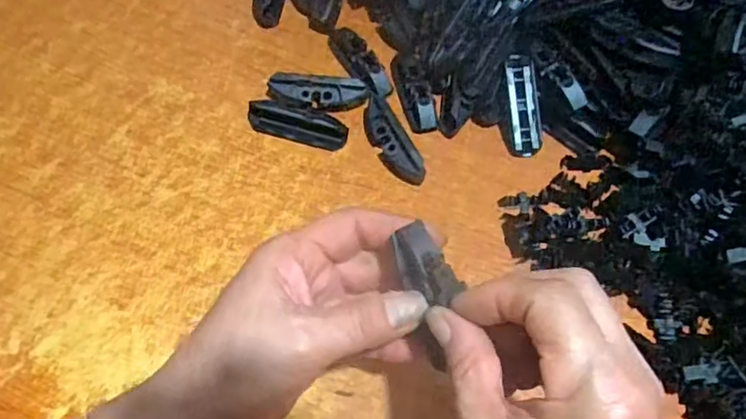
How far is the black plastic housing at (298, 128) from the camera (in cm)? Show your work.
Opposite edges: (247, 112), (347, 137)
Real size ≈ 7.4 cm
Size in pixels = sqrt((347 - 247)^2 + (137 - 112)^2) = 103 px
Focal length ≈ 590 px
Distance from the camera = focal length * real size / size in pixels = 590 * 7.4 / 103 = 42.4 cm
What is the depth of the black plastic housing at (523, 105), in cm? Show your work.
Opposite edges: (518, 55), (525, 157)
Real size ≈ 7.5 cm
Size in pixels = sqrt((525 - 518)^2 + (157 - 55)^2) = 102 px
Distance from the camera = focal length * real size / size in pixels = 590 * 7.5 / 102 = 43.4 cm
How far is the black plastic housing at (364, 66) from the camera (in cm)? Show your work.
Opposite edges: (335, 29), (387, 96)
Real size ≈ 6.5 cm
Size in pixels = sqrt((387 - 335)^2 + (96 - 29)^2) = 85 px
Distance from the camera = focal length * real size / size in pixels = 590 * 6.5 / 85 = 45.1 cm
